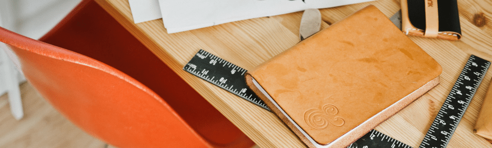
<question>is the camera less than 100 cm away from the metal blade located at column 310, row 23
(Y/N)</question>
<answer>Y.</answer>
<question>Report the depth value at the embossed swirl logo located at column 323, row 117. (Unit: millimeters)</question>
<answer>402 mm.</answer>
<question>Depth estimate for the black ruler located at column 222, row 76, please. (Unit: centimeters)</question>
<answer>47.0 cm.</answer>
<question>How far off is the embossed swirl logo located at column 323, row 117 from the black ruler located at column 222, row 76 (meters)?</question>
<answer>0.146 m.</answer>
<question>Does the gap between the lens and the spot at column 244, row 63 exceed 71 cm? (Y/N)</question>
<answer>N.</answer>
